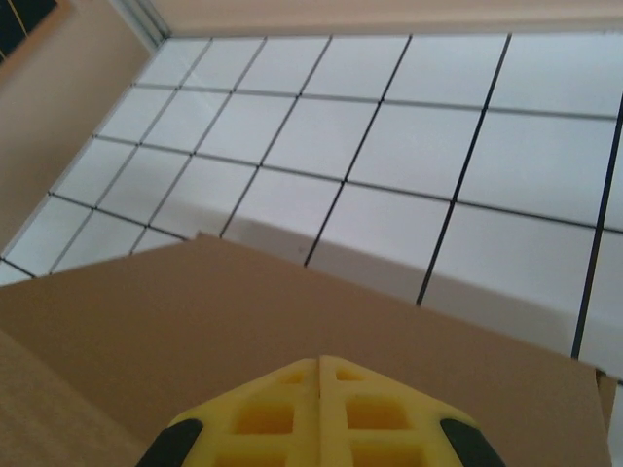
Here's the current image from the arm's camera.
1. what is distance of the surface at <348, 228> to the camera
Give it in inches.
It's about 13.1 in away.
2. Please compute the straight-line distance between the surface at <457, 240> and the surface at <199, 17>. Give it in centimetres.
My estimate is 54.1 cm.
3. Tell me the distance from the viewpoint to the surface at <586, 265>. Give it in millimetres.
Roughly 257 mm from the viewpoint.
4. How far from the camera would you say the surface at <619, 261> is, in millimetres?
Estimated at 252 mm.
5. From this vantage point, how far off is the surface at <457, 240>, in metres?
0.296 m from the camera.
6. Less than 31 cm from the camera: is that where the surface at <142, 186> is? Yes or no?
no
